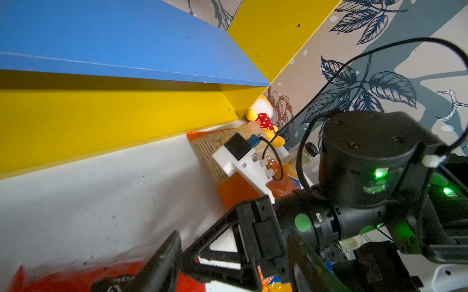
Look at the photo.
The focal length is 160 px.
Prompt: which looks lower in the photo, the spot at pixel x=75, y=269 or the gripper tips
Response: The spot at pixel x=75, y=269.

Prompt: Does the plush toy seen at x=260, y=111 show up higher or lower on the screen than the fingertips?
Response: Higher.

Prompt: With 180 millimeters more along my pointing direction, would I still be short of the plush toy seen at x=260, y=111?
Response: Yes.

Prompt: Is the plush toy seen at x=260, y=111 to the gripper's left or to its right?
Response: Right.

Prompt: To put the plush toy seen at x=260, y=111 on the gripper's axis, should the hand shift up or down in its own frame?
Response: Down.

